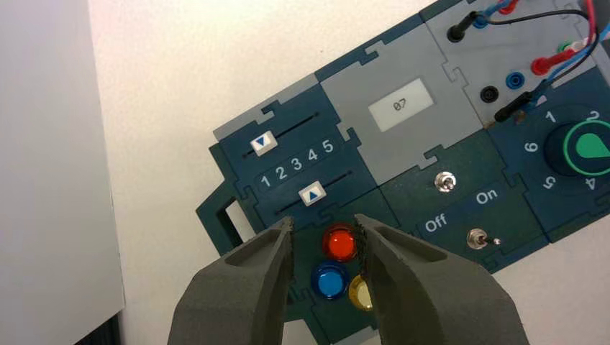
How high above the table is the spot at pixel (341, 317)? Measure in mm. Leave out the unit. 87
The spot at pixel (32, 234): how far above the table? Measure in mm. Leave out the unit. 105
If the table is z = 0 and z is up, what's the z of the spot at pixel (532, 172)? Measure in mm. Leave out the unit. 88
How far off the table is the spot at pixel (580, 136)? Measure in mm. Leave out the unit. 108
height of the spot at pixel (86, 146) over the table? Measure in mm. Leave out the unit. 29
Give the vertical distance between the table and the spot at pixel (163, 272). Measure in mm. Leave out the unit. 0
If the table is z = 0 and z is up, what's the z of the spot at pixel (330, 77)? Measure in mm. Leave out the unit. 87
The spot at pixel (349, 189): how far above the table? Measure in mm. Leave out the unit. 87
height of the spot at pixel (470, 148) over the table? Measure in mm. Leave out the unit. 87
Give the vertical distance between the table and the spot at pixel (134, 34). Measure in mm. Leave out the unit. 0
